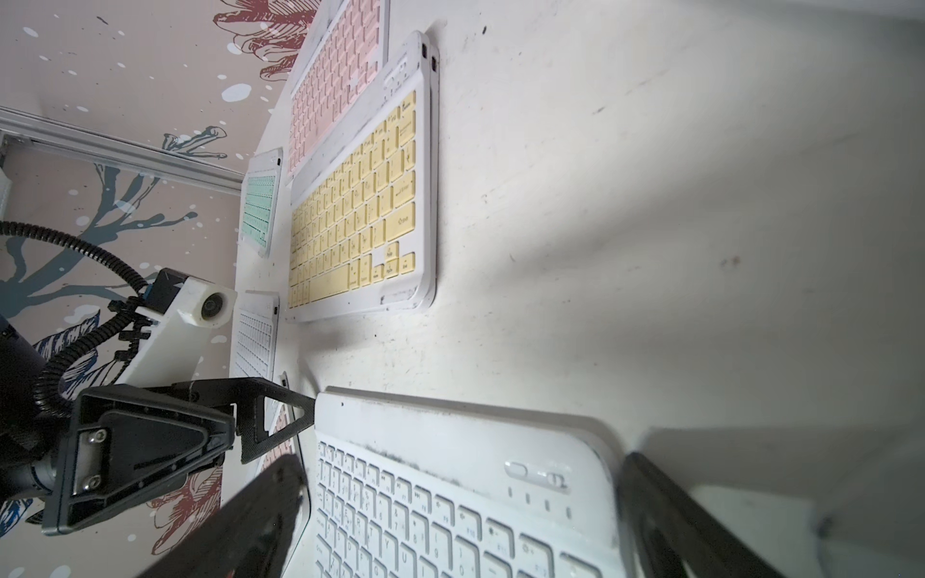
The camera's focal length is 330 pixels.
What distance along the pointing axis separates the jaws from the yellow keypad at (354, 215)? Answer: Approx. 171 mm.
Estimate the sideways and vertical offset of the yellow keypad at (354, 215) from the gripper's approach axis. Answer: 79 mm to the left / 25 mm up.
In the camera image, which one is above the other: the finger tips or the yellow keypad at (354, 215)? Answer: The yellow keypad at (354, 215).
